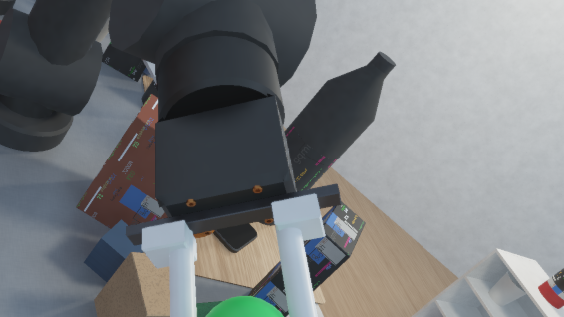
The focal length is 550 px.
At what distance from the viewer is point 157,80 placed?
33.6 cm

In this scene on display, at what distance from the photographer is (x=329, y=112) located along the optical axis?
77.2 cm

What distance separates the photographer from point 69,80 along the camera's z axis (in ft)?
2.041

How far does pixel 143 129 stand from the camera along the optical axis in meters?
0.583

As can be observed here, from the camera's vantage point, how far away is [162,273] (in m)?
0.538

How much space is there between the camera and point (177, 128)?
29.7 cm

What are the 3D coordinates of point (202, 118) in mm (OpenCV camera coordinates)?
(-44, -22, 298)

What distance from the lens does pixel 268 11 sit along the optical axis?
356mm

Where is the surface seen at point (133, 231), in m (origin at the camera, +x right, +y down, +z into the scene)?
(-0.077, 0.038, 0.280)

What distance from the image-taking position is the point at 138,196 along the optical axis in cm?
62.7

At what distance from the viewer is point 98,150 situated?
74.4 centimetres

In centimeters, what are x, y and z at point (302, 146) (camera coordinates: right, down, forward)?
(2.9, -1.8, 79.9)
